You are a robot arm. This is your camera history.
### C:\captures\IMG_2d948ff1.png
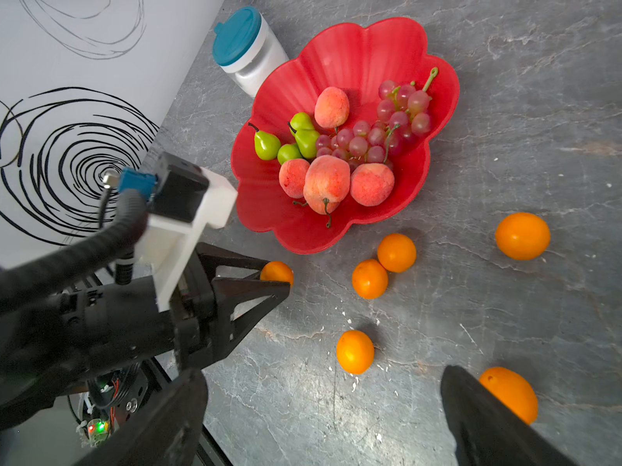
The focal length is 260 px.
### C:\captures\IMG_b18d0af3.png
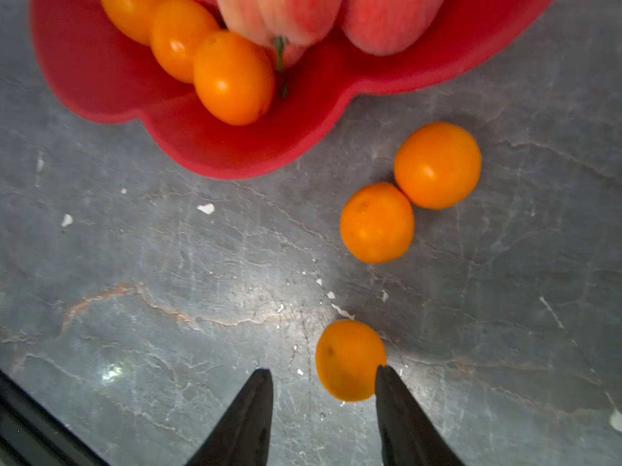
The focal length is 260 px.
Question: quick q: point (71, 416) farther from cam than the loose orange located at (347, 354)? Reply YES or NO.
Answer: YES

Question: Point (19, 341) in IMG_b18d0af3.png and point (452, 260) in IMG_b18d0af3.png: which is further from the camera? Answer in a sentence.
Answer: Between point (19, 341) in IMG_b18d0af3.png and point (452, 260) in IMG_b18d0af3.png, the one lying at greater depth is point (19, 341) in IMG_b18d0af3.png.

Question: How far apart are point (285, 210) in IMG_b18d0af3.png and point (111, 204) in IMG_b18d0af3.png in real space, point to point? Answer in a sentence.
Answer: Taking depth into account, point (285, 210) in IMG_b18d0af3.png and point (111, 204) in IMG_b18d0af3.png are 12.6 cm apart.

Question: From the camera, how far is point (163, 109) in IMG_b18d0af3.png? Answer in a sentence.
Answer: The distance from the camera to point (163, 109) in IMG_b18d0af3.png is 11.3 cm.

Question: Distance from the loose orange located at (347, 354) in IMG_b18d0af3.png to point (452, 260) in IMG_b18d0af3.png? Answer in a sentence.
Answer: The distance from point (452, 260) in IMG_b18d0af3.png to the loose orange located at (347, 354) in IMG_b18d0af3.png is 6.4 cm.

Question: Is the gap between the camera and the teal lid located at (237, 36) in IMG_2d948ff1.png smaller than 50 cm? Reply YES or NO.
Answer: YES

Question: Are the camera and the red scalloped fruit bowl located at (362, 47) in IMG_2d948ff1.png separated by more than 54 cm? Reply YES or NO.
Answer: NO

